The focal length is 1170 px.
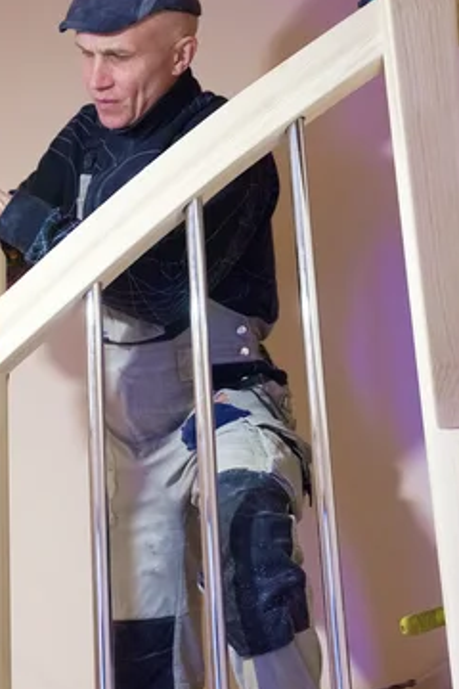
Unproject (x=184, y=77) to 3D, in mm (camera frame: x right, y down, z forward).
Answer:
(-61, -360, 1573)

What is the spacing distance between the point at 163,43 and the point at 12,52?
705 millimetres

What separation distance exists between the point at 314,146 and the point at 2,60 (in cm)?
60

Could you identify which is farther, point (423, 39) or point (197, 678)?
point (197, 678)

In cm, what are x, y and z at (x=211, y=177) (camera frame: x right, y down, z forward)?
(-2, -14, 100)

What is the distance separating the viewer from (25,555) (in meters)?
1.92

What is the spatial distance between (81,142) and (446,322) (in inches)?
37.8

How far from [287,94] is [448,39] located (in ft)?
1.11

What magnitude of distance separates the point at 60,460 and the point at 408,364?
1.96 feet

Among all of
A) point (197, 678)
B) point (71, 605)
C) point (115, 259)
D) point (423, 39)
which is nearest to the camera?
point (423, 39)

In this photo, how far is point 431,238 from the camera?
0.75m

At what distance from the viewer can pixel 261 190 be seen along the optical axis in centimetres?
146

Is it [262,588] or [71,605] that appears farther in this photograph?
[71,605]

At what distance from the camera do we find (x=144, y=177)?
998mm

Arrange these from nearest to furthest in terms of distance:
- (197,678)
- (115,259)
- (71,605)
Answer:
(115,259)
(197,678)
(71,605)

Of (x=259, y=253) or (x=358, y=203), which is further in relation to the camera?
(x=358, y=203)

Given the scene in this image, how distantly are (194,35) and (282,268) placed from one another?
1.76 ft

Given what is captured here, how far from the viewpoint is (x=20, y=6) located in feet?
7.12

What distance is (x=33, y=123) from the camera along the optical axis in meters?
2.10

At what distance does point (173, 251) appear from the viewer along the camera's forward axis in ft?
4.73

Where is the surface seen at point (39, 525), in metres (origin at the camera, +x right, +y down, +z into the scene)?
(-0.31, 0.30, 1.93)

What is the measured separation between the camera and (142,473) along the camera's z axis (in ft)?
4.83

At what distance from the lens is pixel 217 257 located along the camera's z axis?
1448 millimetres
